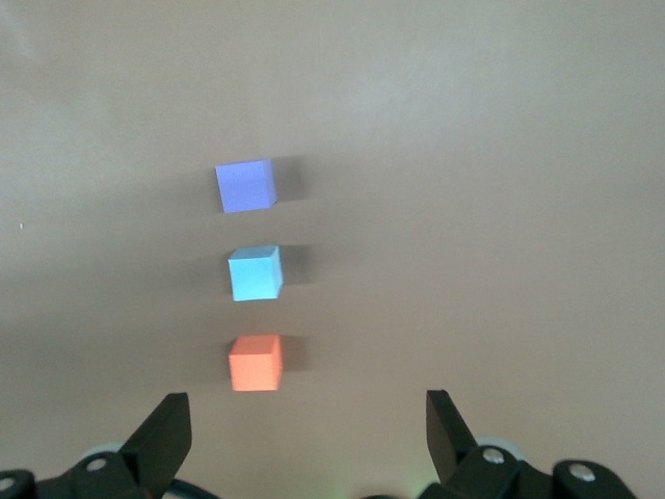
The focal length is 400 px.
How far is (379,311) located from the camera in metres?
0.623

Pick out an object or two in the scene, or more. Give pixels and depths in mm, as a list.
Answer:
- purple block [247, 186]: 513 mm

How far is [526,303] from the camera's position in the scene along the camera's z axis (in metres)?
0.614

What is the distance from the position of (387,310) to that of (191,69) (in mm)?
438

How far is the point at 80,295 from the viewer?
0.625m

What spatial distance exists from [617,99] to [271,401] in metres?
0.679

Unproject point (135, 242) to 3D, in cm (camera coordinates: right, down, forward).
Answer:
(-29.9, -1.3, 59.9)

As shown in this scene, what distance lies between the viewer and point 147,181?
0.571m

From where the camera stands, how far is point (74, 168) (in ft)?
1.863

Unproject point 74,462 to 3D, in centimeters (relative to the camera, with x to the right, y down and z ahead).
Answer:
(-47.1, 38.1, 71.9)

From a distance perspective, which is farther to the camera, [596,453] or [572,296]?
[596,453]

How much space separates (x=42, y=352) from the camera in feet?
2.152

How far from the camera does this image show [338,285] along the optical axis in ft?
2.011

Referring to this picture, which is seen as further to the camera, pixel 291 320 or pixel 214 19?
pixel 291 320

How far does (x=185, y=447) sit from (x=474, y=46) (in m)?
0.548

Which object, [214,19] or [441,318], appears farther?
[441,318]

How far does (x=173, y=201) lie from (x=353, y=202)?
10.27 inches

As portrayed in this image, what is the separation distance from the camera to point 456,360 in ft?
2.116
